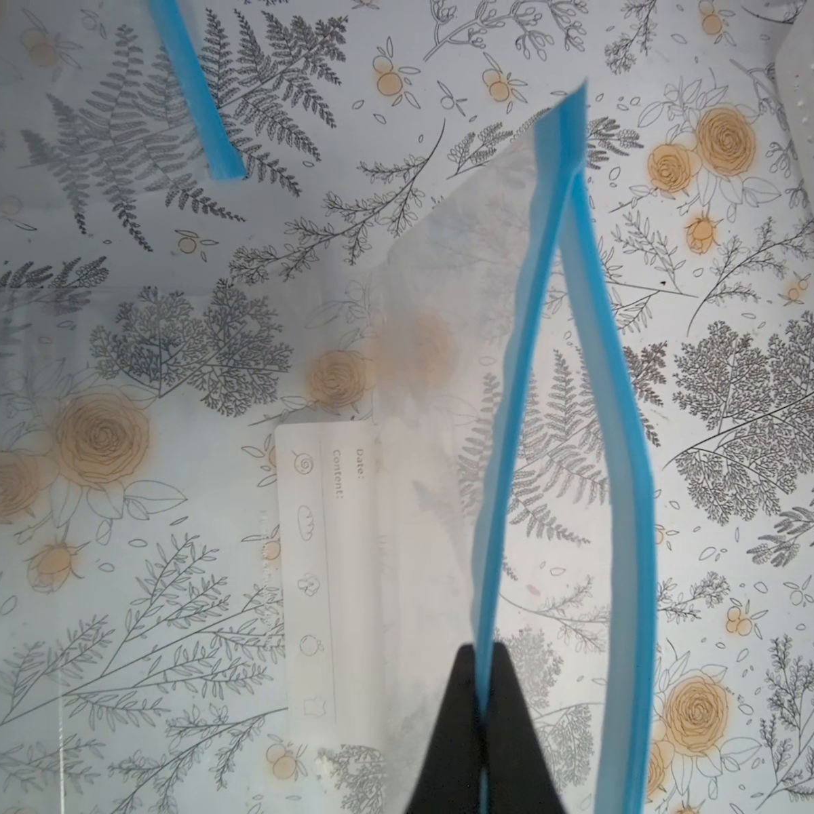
Prompt: Is the breadth of the white paper insert seen at (326, 453) smaller than 20 mm? Reply YES or NO.
Response: NO

Prompt: At what distance from the camera does the white paper insert seen at (326, 453) appear?
Response: Along the camera's viewing axis, the white paper insert seen at (326, 453) is 221 mm out.

